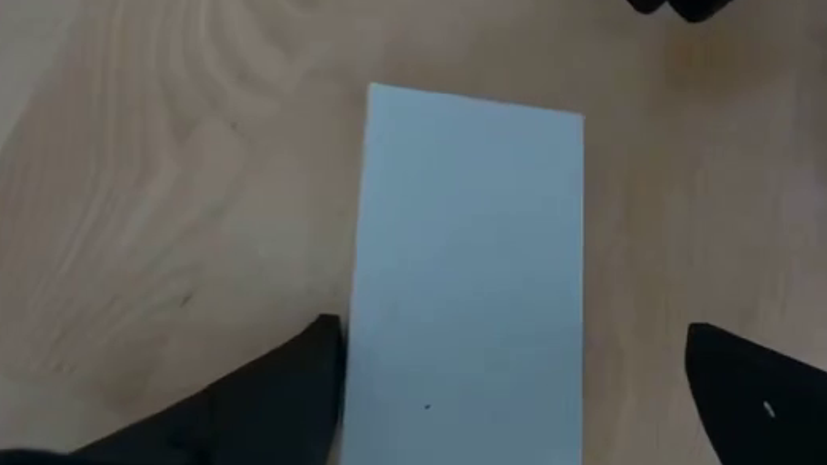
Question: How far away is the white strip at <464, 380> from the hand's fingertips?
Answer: 1.3 cm

